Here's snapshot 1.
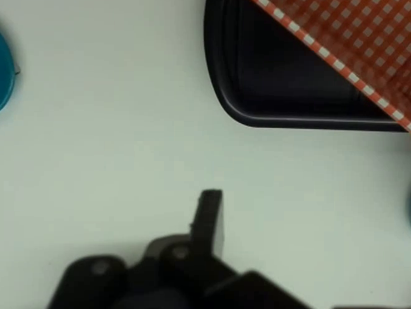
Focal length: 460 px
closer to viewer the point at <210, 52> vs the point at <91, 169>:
The point at <210, 52>
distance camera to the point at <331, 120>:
38.1 cm
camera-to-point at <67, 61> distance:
41.3 cm
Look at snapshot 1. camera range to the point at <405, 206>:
42.4 cm
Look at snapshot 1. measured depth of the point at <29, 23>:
40.6 cm
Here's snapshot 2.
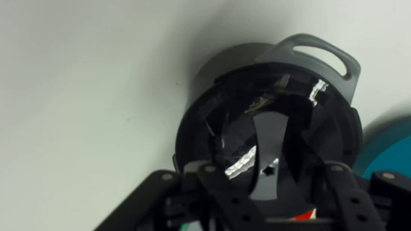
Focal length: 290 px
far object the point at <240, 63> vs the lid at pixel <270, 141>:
The point at <240, 63>
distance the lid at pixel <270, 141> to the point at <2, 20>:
22.2 cm
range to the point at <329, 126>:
16.6 cm
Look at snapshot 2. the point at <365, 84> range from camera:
25.3 cm
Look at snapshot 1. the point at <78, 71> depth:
41.5 cm
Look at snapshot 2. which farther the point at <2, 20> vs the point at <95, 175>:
The point at <95, 175>
